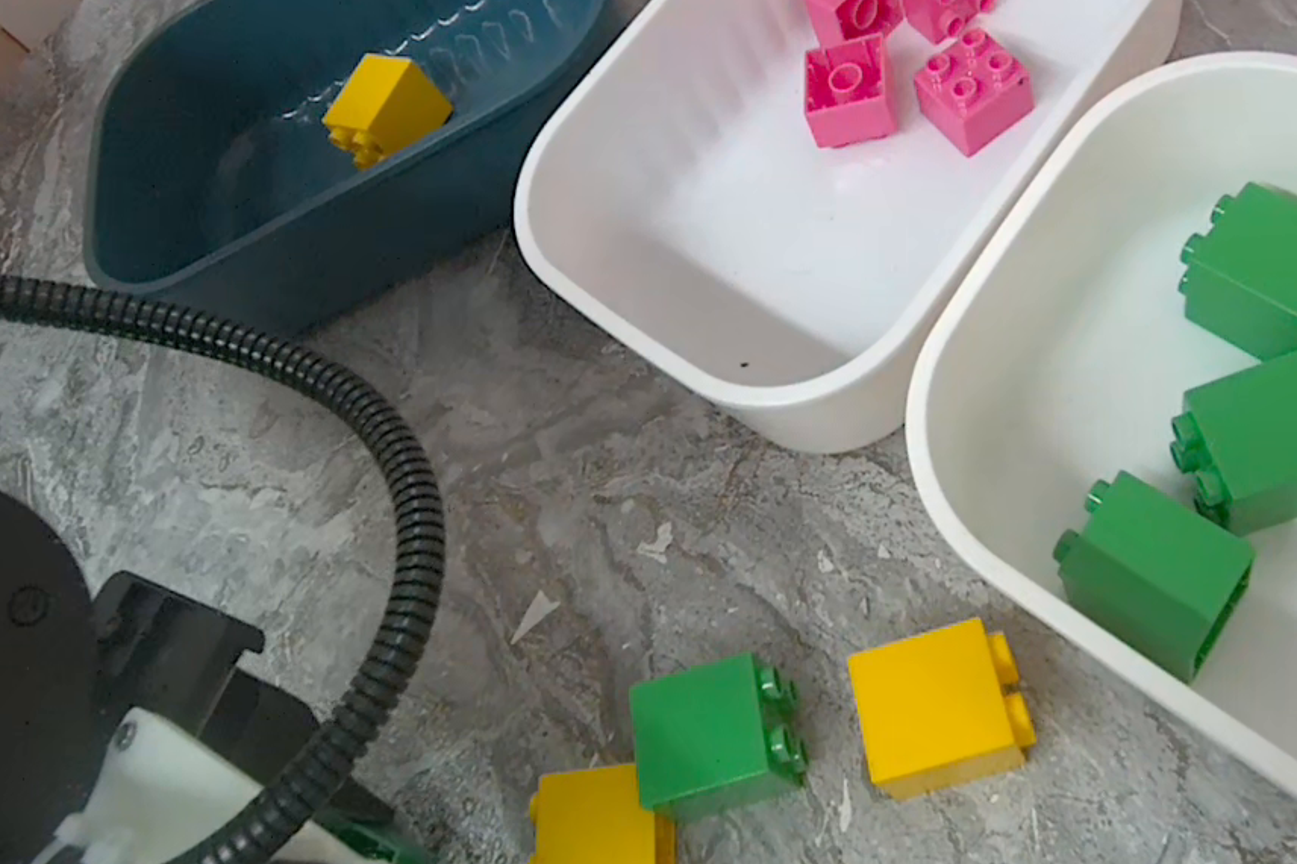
(1) Cutting a strip off one side of this photo to lose the yellow cube at [946, 725] but keep the green brick at [1158, 567], which side should I cut, left or right?
Solution: left
(2) Dragging the mouse pointer from the green brick at [1158, 567] to the yellow cube at [946, 725] in this image, which way would it move, left or right?
Solution: left
